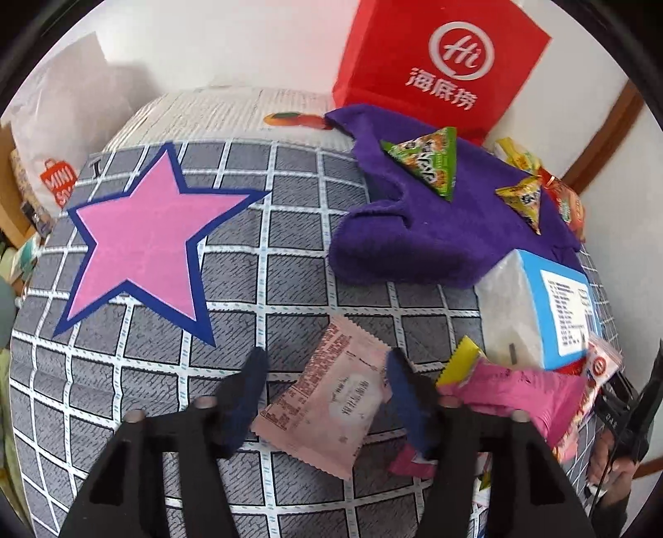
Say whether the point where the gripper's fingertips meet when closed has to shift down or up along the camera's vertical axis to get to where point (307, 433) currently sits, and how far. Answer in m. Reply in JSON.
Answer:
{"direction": "down", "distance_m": 0.040}

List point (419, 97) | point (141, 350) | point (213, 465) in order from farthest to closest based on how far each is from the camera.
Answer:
point (419, 97) → point (141, 350) → point (213, 465)

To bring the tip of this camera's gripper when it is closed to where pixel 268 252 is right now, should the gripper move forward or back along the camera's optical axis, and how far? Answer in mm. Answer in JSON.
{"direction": "forward", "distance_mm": 28}

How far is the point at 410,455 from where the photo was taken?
11.2cm

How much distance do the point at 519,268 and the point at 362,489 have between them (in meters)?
0.17

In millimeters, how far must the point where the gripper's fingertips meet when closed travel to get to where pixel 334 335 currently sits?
15

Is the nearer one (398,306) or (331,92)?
(398,306)

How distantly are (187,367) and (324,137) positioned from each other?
0.25m

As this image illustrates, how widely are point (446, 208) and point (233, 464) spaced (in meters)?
0.26

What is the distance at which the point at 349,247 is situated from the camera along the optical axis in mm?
149

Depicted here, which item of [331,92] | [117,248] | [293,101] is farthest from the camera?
[331,92]

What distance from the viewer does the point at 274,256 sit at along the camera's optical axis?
0.16 meters

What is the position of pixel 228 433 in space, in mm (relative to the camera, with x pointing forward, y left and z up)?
(63, 30, -44)

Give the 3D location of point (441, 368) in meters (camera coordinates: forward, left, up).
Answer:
(0.147, -0.074, -0.053)

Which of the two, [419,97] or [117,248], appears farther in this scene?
[419,97]

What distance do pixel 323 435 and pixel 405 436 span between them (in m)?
0.05

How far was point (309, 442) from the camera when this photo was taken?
112 millimetres

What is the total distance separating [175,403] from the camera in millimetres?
105

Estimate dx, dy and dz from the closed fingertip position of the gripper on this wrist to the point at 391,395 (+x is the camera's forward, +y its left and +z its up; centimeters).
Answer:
(0.2, -3.7, -2.7)

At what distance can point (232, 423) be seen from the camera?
0.07m

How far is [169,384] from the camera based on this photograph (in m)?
0.11

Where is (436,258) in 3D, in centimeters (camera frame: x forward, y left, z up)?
(15.4, -7.1, 1.9)

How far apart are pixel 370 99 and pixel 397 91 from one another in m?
0.04

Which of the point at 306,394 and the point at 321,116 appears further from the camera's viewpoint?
the point at 321,116

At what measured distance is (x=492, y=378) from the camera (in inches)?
4.48

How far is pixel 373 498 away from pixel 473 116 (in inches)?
16.28

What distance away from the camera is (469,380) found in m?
0.13
